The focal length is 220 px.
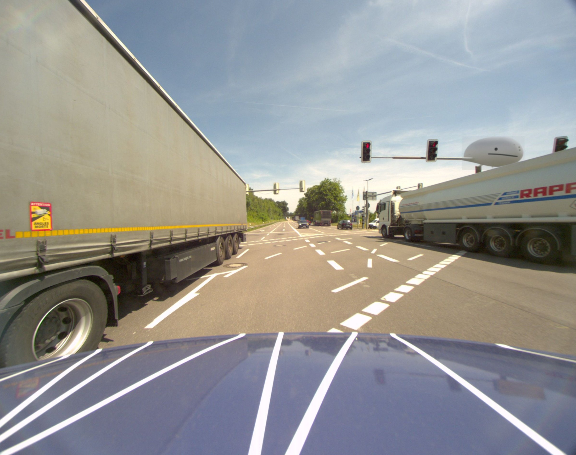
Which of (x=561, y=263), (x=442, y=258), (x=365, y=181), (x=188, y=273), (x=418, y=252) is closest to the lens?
(x=188, y=273)

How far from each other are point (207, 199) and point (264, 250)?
643cm

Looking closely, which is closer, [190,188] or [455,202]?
[190,188]

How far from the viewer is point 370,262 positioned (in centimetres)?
898

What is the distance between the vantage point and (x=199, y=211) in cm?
562

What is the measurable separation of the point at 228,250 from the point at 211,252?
7.59 feet

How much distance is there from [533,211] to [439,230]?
443 centimetres

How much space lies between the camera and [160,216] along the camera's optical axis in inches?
150

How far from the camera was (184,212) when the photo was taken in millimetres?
4806

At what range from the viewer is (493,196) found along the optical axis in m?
8.59

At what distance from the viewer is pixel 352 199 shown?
65803 mm

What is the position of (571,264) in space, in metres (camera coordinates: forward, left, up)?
(6.29, -7.76, -1.01)

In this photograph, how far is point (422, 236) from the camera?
13.2 m

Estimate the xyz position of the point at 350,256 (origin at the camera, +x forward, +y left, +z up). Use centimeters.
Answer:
(1047, -292, -135)

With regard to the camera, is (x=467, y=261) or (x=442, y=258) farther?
(x=442, y=258)

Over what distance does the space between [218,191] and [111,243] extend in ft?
16.2

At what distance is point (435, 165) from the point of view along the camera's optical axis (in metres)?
13.7

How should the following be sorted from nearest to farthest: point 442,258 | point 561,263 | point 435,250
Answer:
point 561,263 → point 442,258 → point 435,250

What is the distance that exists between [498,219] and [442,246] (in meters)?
3.10

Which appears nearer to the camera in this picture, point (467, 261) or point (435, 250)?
point (467, 261)

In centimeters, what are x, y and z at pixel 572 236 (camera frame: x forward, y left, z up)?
(659, -818, -26)

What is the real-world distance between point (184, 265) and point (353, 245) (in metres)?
11.8

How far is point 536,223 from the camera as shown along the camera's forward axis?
7.23 meters
